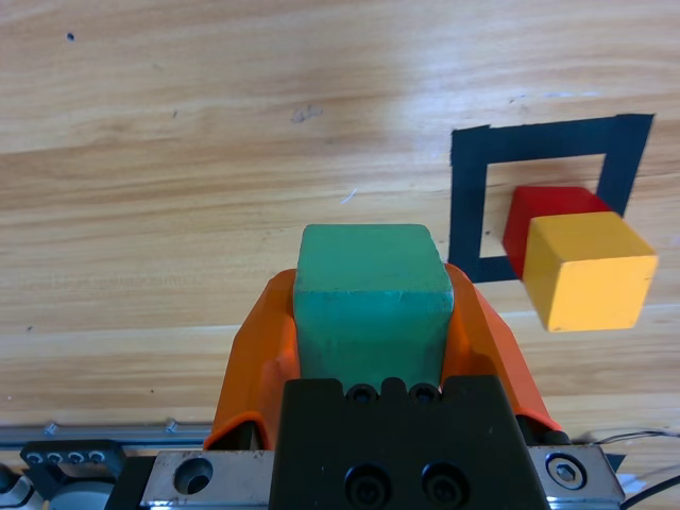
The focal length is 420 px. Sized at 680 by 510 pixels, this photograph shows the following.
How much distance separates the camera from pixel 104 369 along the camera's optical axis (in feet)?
1.120

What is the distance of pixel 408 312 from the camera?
0.107 metres

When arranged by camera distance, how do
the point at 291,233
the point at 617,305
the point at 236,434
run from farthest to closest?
the point at 291,233
the point at 617,305
the point at 236,434

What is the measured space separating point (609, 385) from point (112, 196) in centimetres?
38.2

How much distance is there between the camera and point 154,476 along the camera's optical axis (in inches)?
2.90

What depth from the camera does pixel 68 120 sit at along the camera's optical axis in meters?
0.229

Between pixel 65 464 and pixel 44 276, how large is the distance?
224mm

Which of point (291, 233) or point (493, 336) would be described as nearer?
point (493, 336)

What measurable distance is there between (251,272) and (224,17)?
0.149 meters

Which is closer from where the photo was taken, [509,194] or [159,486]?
[159,486]

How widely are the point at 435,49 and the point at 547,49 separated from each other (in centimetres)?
5.4

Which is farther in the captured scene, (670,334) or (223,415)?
(670,334)

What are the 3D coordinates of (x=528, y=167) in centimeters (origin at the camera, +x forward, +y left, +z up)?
(23.1, -10.5, 5.1)

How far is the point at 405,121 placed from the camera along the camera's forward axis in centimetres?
22.1

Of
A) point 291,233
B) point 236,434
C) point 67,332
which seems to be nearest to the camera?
point 236,434

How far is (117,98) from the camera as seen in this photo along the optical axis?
0.727 feet

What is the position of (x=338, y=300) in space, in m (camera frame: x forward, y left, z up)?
(0.105, 0.000, -0.011)

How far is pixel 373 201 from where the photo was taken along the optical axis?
0.811 feet

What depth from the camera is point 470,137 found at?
22.4 centimetres

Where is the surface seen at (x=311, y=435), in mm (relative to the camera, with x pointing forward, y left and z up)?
(68, 4, -29)

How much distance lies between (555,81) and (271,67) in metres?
0.142

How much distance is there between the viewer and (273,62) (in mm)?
208

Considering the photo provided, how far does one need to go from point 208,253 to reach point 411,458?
0.233m
